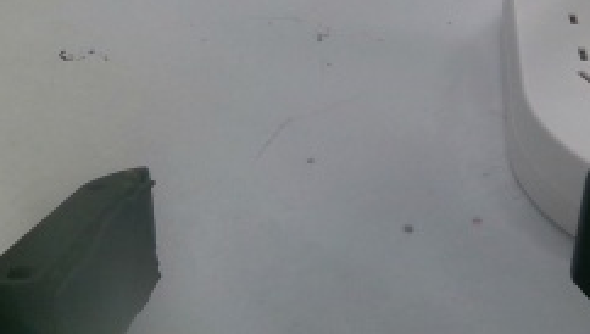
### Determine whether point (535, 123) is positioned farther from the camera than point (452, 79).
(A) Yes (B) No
B

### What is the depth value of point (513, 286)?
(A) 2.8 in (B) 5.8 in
B

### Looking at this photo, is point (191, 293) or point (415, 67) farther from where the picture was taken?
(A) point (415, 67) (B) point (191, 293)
A

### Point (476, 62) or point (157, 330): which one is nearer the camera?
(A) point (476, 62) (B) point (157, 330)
B

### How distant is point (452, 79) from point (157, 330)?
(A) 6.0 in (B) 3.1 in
A

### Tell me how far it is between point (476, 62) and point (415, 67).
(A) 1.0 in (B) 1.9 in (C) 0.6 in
A

